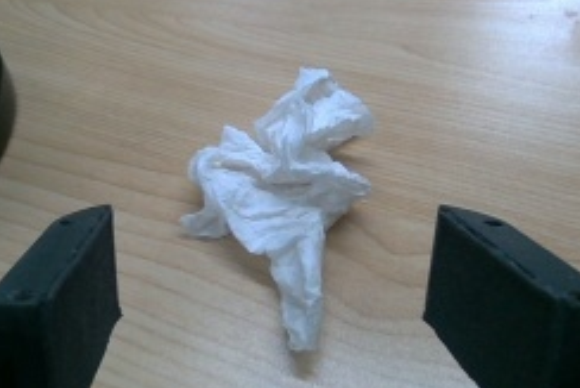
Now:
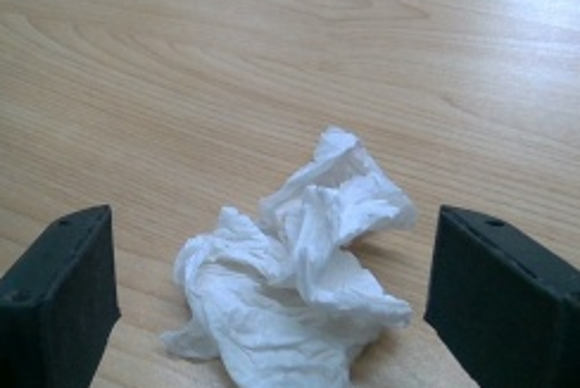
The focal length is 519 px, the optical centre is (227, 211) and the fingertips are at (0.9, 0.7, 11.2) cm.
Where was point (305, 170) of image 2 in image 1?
[288, 95]
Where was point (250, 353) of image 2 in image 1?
[249, 222]
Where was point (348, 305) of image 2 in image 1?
[318, 171]
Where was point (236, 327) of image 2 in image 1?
[238, 202]
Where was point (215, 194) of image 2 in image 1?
[219, 125]
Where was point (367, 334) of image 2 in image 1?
[338, 206]
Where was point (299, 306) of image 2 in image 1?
[285, 192]
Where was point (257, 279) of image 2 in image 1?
[254, 176]
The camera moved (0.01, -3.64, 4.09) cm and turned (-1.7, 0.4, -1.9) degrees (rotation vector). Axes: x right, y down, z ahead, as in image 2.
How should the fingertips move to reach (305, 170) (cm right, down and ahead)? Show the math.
Match in image 1: (288, 95)
Lens distortion: small
Without the rotation = (288, 95) rotated by (1.7, -0.4, 1.9) degrees = (289, 81)
Disparity in y = 81 − 170 = -89 px
Pixels from centre = 81 − 211 = -130 px
Depth = (focal length × move down − pixels from centre × move ahead) / disparity = (519 × (-3.64) − (-130) × 4.09) / (-89) = (-1889.16 − (-531.7)) / (-89) = -1357.46 / (-89) = 15.3 cm
Right of the camera = (x − centre x) × depth / focal length = (305 − 227) × 15.3 / 519 = 2.3 cm
Down from the camera = (y − centre y) × depth / focal length = (170 − 211) × 15.3 / 519 = -1.2 cm
From the fingertips = (right, down, depth) − fingertips = (2.3, -1.2, 15.3) − (0.9, 0.7, 11.2) = (1.4, -1.9, 4.1) cm
Between the fingers? no
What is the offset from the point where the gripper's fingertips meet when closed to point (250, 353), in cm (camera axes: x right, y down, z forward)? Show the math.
Match in image 1: (249, 222)
Lens distortion: small
Without the rotation = (249, 222) rotated by (1.7, -0.4, 1.9) degrees = (245, 207)
Disparity in y = 207 − 353 = -146 px
Pixels from centre = 207 − 211 = -4 px
Depth = (focal length × move down − pixels from centre × move ahead) / disparity = (519 × (-3.64) − (-4) × 4.09) / (-146) = (-1889.16 − (-16.36)) / (-146) = -1872.8 / (-146) = 12.8 cm
Right of the camera = (x − centre x) × depth / focal length = (250 − 227) × 12.8 / 519 = 0.6 cm
Down from the camera = (y − centre y) × depth / focal length = (353 − 211) × 12.8 / 519 = 3.5 cm
From the fingertips = (right, down, depth) − fingertips = (0.6, 3.5, 12.8) − (0.9, 0.7, 11.2) = (-0.3, 2.8, 1.6) cm
Between the fingers? no
